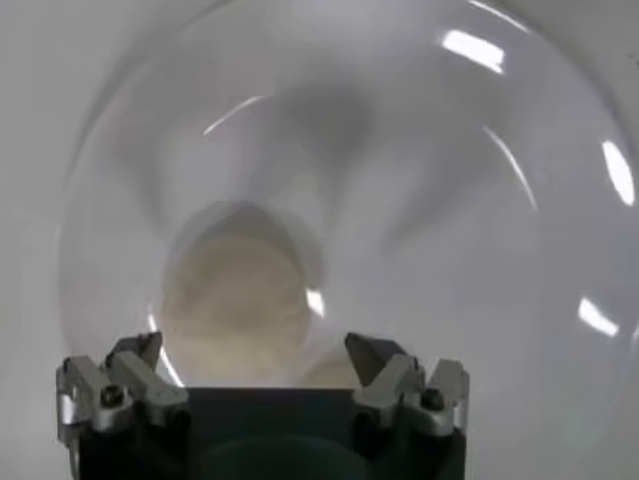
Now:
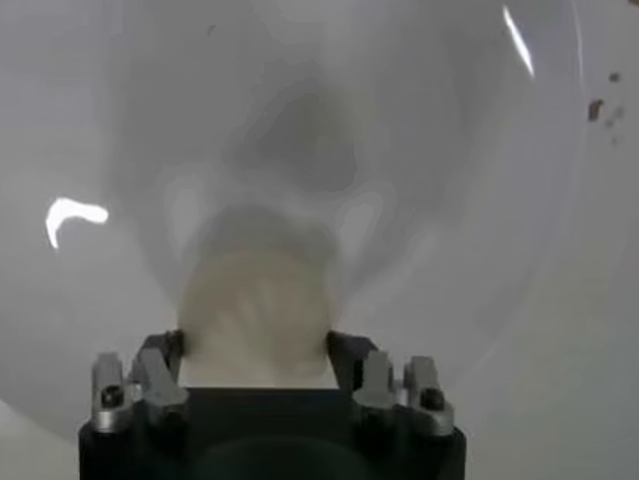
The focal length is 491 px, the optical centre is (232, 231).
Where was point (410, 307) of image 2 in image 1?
[492, 416]
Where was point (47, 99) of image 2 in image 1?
[192, 243]
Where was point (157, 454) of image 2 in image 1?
on the gripper
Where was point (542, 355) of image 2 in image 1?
[622, 465]
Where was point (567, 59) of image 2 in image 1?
[631, 211]
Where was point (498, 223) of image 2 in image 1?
[572, 346]
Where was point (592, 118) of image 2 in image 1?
out of view
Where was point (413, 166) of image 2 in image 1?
[493, 295]
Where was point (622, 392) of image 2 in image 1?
out of view
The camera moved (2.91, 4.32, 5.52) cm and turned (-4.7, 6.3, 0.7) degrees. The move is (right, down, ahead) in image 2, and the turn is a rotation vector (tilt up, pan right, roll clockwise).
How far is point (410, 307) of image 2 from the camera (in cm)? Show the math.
Same point in image 1: (492, 416)
Lens distortion: small
Without the rotation = (492, 416) rotated by (4.7, -6.3, -0.7) degrees = (423, 361)
Shift in y = 361 - 307 = 54 px
Pixels from centre = 361 - 231 = 130 px
Depth = (focal length * move down - pixels from centre * move ahead) / shift = (491 * 4.32 - 130 * 5.52) / 54 = (2121.12 - 717.6) / 54 = 1403.52 / 54 = 26.0 cm
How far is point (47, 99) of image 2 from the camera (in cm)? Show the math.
Same point in image 1: (192, 243)
Lens distortion: small
Without the rotation = (192, 243) rotated by (4.7, -6.3, -0.7) degrees = (137, 203)
Shift in y = 203 - 99 = 104 px
Pixels from centre = 203 - 231 = -28 px
Depth = (focal length * move down - pixels from centre * move ahead) / shift = (491 * 4.32 - (-28) * 5.52) / 104 = (2121.12 - (-154.56)) / 104 = 2275.68 / 104 = 21.9 cm
